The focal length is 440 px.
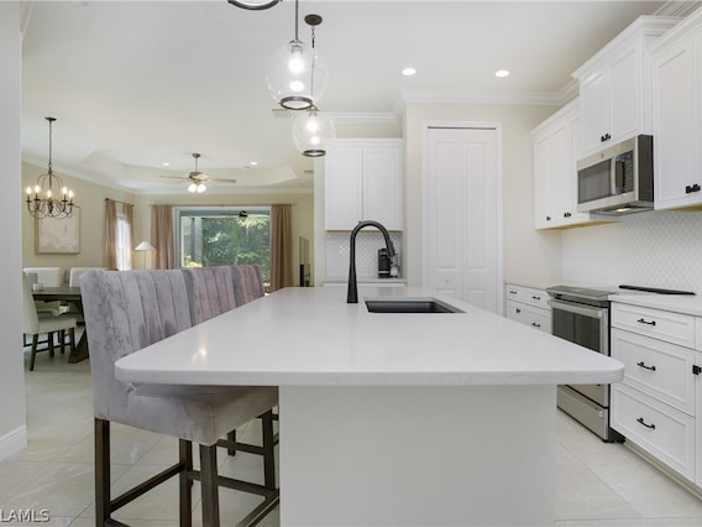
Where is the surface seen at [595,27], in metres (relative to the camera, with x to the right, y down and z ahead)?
(1.74, -1.68, 3.11)

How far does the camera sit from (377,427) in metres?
1.04

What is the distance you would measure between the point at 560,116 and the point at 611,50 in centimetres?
89

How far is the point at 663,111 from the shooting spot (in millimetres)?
2479

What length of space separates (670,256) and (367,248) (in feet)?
9.26

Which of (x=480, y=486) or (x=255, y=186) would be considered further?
(x=255, y=186)

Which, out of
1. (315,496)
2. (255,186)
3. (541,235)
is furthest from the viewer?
(255,186)

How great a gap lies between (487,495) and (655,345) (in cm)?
175

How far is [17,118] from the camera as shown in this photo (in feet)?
8.43

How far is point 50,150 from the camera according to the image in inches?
232

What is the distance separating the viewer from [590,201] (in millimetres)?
3115

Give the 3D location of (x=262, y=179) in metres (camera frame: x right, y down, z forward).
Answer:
(-1.80, -1.70, 9.00)

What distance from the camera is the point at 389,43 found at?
337 cm

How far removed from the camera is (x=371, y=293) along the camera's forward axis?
247cm

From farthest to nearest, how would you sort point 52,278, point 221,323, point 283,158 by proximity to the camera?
point 283,158
point 52,278
point 221,323

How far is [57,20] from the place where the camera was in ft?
10.0

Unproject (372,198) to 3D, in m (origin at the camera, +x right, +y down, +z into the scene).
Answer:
(0.23, -0.70, 4.74)

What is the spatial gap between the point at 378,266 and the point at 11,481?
11.3 ft

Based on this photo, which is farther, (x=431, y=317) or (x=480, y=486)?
(x=431, y=317)

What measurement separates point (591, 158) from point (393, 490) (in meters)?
2.91

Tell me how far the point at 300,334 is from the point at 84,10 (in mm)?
3022

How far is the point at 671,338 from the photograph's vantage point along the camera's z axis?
214cm

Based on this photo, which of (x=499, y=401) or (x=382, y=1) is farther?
(x=382, y=1)
